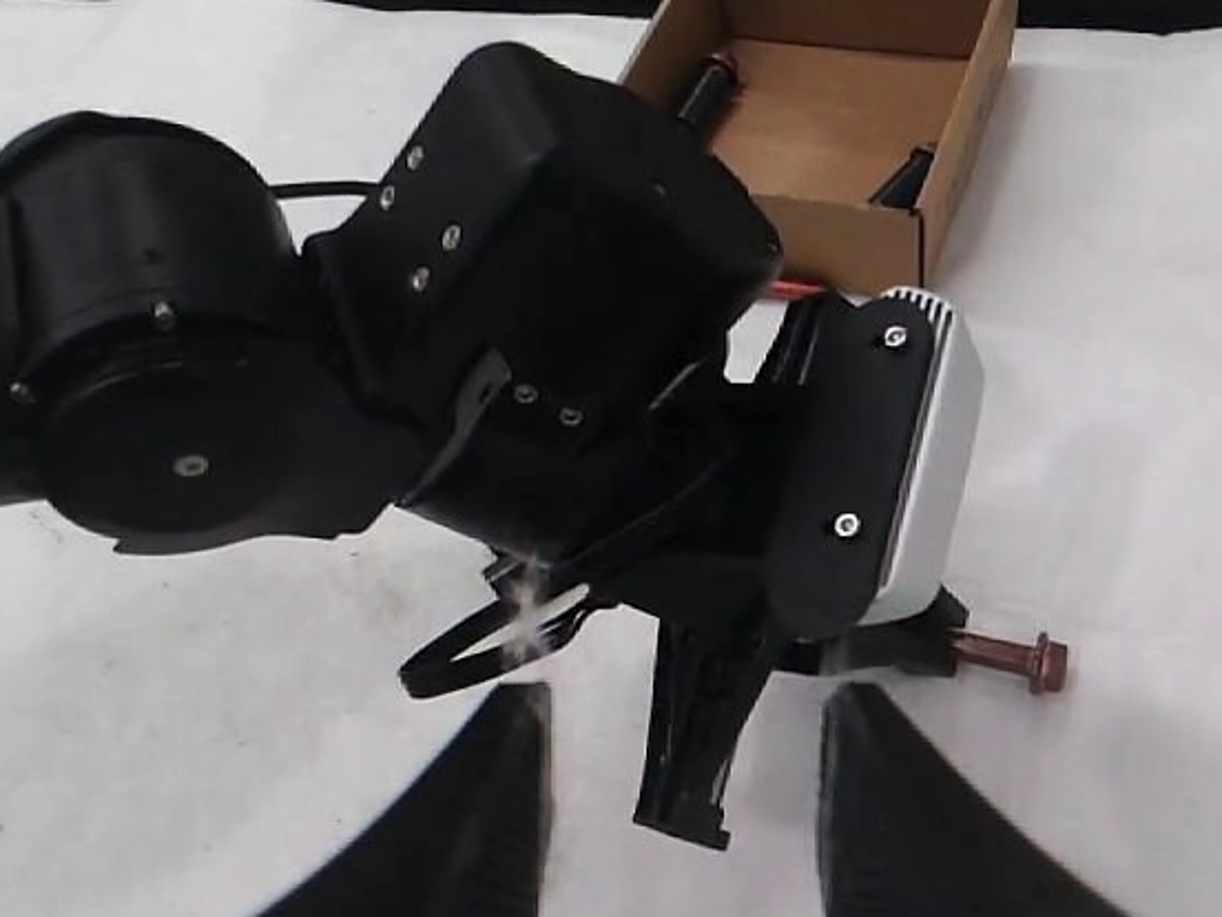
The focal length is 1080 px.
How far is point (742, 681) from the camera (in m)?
0.241
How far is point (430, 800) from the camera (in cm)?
8.9
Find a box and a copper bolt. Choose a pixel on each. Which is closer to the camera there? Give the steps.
Box: pixel (862, 69), depth ≈ 52.3 cm
Copper bolt: pixel (1043, 661), depth ≈ 34.1 cm
Compare the depths: 34.1 < 52.3
Closer: copper bolt
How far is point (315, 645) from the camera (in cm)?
40.6
